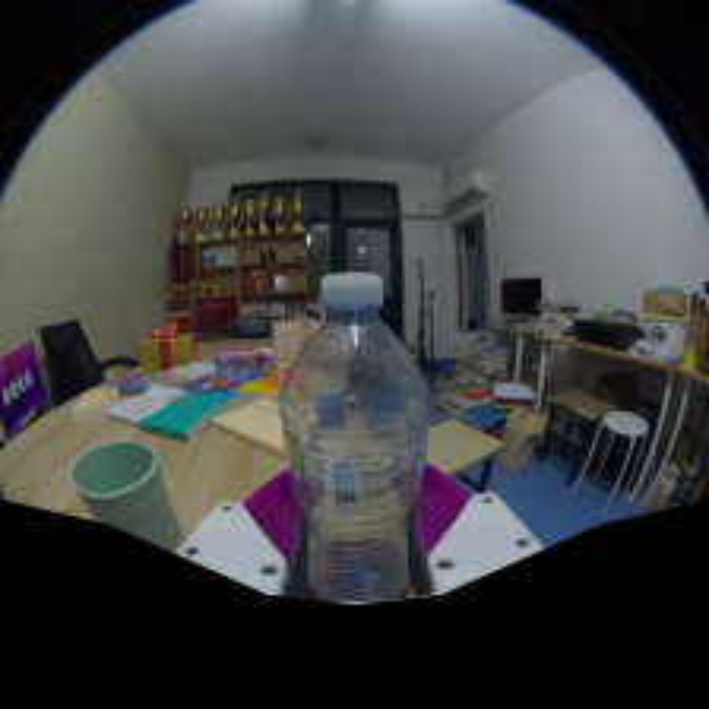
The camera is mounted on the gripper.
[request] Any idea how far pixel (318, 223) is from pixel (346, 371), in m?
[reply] 3.39
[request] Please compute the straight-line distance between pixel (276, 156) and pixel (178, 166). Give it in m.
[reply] 1.26
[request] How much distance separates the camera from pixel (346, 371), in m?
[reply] 0.09
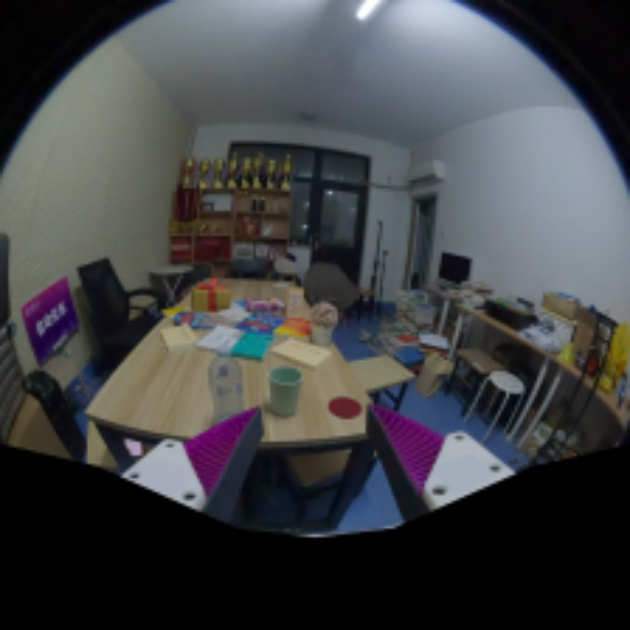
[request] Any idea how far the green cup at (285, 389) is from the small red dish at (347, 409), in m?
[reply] 0.19
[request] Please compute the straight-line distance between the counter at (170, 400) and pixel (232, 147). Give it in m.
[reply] 3.57
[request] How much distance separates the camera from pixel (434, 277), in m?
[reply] 3.09
